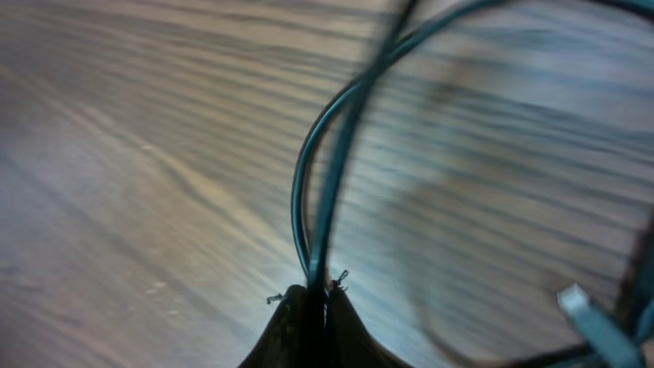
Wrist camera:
Ignoring left-right and up-down, how far ahead of the fingers along the gripper's axis is the silver-tipped plug at (x=593, y=322), in metres? Digits only.
0.020
In the wrist-mounted camera's picture, how far above or below the tool's aim does the silver-tipped plug at (x=593, y=322) appear, in metres? Digits only. Use signs: + is down.
0.028
